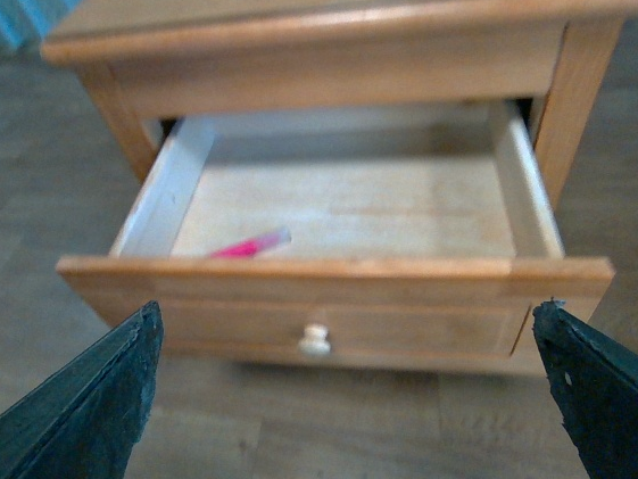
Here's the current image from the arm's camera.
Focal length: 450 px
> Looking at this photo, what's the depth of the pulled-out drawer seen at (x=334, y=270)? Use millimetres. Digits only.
288
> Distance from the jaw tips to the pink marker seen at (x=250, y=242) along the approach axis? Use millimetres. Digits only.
300
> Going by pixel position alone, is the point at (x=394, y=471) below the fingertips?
yes
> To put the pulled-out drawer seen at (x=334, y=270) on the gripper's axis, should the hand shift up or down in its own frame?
down
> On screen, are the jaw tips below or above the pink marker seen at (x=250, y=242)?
below
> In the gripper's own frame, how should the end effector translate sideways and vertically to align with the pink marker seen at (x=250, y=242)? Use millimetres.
left: 60; down: 184
